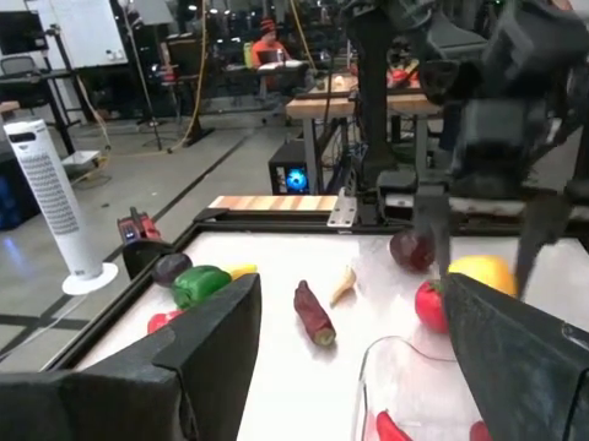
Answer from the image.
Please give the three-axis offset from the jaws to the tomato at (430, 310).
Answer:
right: 14 cm, then down: 22 cm, then forward: 35 cm
